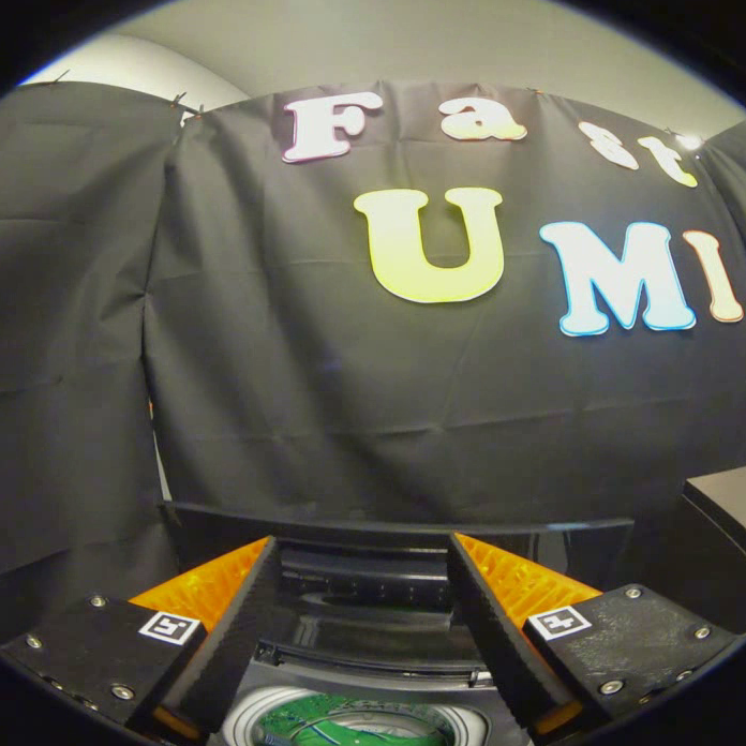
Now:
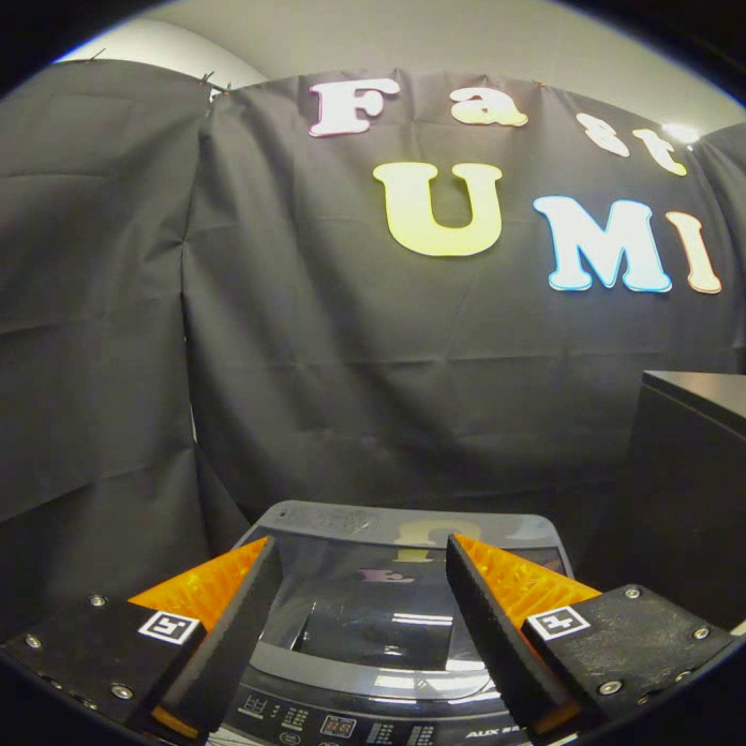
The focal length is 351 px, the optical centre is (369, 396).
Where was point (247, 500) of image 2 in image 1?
hidden
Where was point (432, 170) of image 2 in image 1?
[422, 198]
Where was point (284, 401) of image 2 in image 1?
[261, 474]
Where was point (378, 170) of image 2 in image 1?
[360, 201]
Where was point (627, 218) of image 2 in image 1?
[644, 243]
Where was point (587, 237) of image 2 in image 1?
[602, 269]
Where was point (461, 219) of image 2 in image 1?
[457, 255]
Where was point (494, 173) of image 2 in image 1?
[493, 197]
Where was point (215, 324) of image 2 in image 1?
[181, 389]
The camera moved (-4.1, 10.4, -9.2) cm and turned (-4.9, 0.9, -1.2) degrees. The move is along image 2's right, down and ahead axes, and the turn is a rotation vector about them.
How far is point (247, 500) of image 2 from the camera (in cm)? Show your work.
Same point in image 1: hidden, so can't triangulate
Depth by eye ≈ 79.7 cm
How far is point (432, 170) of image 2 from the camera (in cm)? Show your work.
Same point in image 1: (422, 198)
Lens distortion: too large to triangulate
Depth by eye ≈ 70.7 cm
